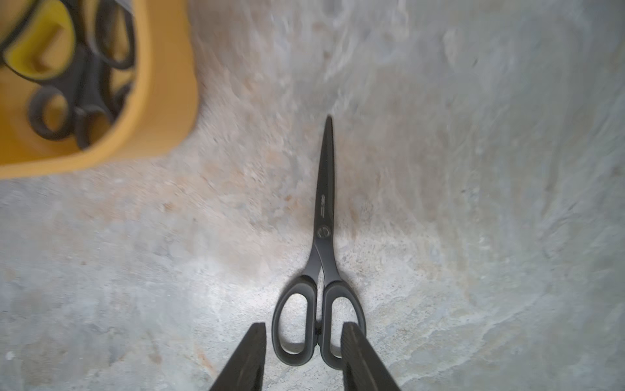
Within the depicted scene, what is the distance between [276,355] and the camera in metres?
0.17

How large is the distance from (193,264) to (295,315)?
0.293 feet

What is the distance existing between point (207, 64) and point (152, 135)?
6.8 centimetres

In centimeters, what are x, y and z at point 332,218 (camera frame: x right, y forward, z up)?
(2.1, 16.1, -0.9)

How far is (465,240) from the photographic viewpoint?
16.0cm

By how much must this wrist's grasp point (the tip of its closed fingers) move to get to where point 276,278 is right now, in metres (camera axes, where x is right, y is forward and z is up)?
(-0.021, 0.077, -0.003)

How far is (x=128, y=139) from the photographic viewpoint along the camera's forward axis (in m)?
0.10

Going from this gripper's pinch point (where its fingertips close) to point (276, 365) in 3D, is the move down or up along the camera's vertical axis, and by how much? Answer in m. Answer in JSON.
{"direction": "down", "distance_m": 0.073}

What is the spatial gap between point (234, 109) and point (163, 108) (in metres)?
0.05

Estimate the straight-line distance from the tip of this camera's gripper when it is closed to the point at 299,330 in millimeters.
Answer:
91

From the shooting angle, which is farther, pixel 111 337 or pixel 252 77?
pixel 111 337

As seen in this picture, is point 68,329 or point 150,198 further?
point 68,329

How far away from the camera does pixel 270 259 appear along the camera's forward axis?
0.17 m

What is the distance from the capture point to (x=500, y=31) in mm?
141

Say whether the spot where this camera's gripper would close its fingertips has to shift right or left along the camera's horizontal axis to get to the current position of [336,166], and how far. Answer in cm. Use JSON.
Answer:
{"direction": "right", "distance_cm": 2.4}

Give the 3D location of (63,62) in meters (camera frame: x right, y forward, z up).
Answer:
(-0.174, 0.159, 0.097)

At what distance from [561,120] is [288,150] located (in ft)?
0.60

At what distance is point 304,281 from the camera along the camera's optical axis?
164mm

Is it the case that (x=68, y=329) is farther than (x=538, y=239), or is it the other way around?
(x=68, y=329)

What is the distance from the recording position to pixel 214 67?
155 mm

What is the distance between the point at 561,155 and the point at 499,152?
4.0 centimetres

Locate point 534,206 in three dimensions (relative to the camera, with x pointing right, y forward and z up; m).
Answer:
(0.163, 0.154, 0.000)

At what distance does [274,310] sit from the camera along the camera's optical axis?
0.17 m

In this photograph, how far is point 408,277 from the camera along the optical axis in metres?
0.17
